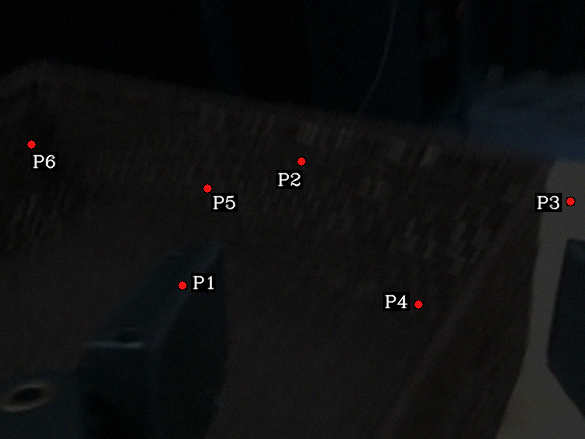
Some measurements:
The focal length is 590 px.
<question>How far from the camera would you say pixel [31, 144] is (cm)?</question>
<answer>45.4 cm</answer>
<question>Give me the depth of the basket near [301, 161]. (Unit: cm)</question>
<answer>34.1 cm</answer>
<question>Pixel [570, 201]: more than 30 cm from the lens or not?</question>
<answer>yes</answer>
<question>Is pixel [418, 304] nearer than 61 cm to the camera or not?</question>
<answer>yes</answer>
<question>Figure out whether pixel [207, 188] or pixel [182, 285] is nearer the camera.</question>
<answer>pixel [182, 285]</answer>
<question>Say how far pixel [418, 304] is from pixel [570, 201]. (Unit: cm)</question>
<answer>17.6 cm</answer>
